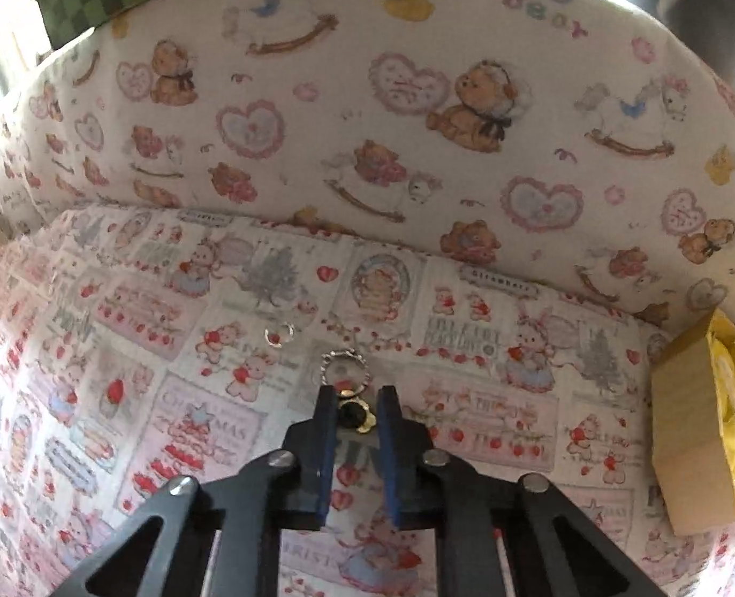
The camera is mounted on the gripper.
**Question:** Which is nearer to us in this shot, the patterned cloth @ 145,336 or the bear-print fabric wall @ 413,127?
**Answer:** The bear-print fabric wall.

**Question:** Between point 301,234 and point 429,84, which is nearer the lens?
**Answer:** Point 429,84.

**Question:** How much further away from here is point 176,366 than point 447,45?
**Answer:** 5.1 centimeters.

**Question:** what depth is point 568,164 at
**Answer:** 10.3 centimeters.

